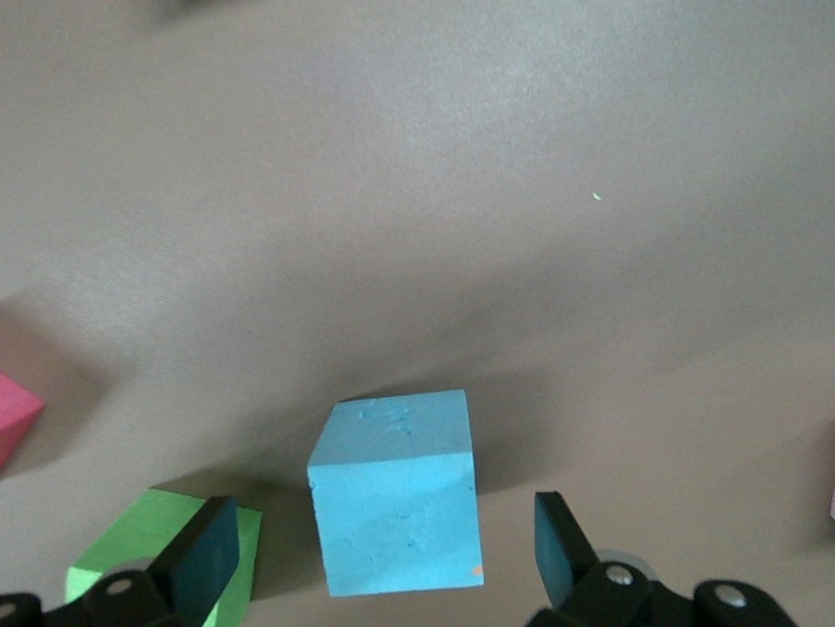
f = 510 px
Prompt: Taking image rows numbered from the top, is the row of the green block near 158,515 minus the row of the red block near 21,405 positive or negative?
[A] positive
[B] negative
Response: A

Prompt: To swap the red block near 21,405 and the green block near 158,515, which way should someone at the camera slide the green block near 158,515, right or left?
[A] left
[B] right
Response: A

Prompt: Keeping the blue block near 389,469 visible while masking the red block near 21,405, from which side of the image should a card slide in: left or right?
[A] right
[B] left
Response: B

Prompt: If you read the image row by row starting at the bottom edge, which of the red block near 21,405 or the green block near 158,515 comes up first?
[A] the green block
[B] the red block
Response: A

Prompt: If the green block near 158,515 were slid straight toward the blue block near 389,469, would it move right or left across the image?
[A] left
[B] right
Response: B

